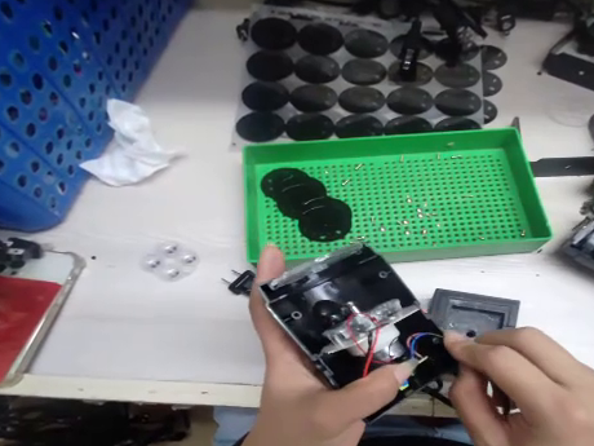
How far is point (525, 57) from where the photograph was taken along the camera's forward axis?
0.476m

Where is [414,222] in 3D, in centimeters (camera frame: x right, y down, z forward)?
(10.4, -0.2, 36.5)

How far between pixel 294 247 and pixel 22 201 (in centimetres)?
21.7

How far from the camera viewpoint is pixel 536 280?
31.9 cm

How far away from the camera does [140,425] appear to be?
2.417ft

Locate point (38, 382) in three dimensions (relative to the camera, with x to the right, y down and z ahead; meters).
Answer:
(-0.201, 0.166, 0.338)

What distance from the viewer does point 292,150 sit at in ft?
1.326

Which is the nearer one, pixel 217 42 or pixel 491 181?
pixel 491 181

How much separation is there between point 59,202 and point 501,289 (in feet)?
1.286

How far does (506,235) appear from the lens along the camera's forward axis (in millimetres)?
345

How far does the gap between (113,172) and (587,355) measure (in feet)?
1.557

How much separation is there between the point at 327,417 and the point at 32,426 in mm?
697

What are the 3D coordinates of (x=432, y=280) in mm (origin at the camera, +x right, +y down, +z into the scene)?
(115, 62, 335)

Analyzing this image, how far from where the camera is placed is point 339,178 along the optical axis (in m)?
0.407

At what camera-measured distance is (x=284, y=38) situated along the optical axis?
0.524 m

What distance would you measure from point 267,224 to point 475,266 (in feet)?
0.617

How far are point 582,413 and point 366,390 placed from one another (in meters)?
0.093

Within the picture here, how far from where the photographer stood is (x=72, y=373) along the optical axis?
34.2 centimetres

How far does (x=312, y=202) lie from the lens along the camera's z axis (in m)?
0.392
